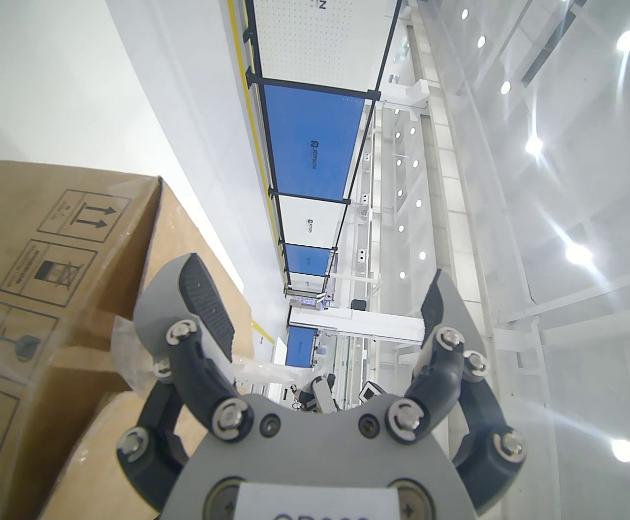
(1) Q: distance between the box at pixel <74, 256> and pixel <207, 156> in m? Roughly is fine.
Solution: 1.7 meters.
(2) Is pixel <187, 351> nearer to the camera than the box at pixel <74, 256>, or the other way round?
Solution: Pixel <187, 351>.
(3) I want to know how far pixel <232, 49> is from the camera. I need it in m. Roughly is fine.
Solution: 1.6 meters.
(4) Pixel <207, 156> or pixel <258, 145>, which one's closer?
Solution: Pixel <207, 156>.
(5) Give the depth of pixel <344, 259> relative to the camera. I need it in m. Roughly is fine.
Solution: 8.0 meters.
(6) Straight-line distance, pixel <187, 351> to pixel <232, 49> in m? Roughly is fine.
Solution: 2.3 meters.
